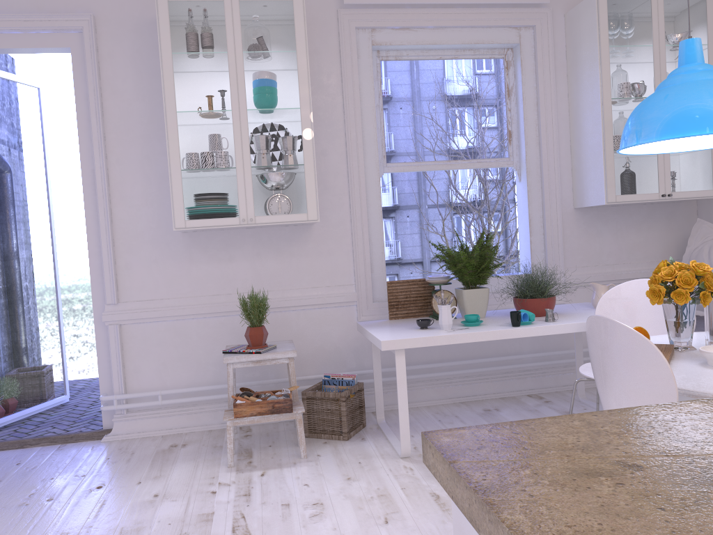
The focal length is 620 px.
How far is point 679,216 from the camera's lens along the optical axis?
14.4ft

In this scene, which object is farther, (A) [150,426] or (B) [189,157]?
(A) [150,426]

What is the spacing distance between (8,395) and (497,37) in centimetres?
410

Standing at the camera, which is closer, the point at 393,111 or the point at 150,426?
the point at 150,426

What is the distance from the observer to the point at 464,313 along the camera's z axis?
3588 millimetres

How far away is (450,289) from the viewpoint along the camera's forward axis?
4.16 m

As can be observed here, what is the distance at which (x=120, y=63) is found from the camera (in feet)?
12.3

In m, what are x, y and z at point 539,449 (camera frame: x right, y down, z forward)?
(0.23, 0.23, 0.79)

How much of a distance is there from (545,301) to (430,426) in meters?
0.98

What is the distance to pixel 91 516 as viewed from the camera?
2676 millimetres

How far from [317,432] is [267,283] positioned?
3.25 feet

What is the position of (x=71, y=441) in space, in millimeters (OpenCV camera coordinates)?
(-1731, 1055, 3749)

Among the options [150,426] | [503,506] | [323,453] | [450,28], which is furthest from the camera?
[450,28]

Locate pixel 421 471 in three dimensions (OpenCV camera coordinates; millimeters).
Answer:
(310, 971, 2944)

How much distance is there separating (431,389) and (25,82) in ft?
11.8

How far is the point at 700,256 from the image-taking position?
410 cm

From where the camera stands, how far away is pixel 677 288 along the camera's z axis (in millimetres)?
2267

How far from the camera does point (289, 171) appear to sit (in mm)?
3529

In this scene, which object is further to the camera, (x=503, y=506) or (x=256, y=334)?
(x=256, y=334)

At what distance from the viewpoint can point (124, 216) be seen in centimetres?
377

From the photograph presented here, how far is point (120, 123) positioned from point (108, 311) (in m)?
1.14

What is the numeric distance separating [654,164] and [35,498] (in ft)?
12.9

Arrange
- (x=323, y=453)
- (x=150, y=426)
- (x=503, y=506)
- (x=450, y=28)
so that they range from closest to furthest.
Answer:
(x=503, y=506), (x=323, y=453), (x=150, y=426), (x=450, y=28)
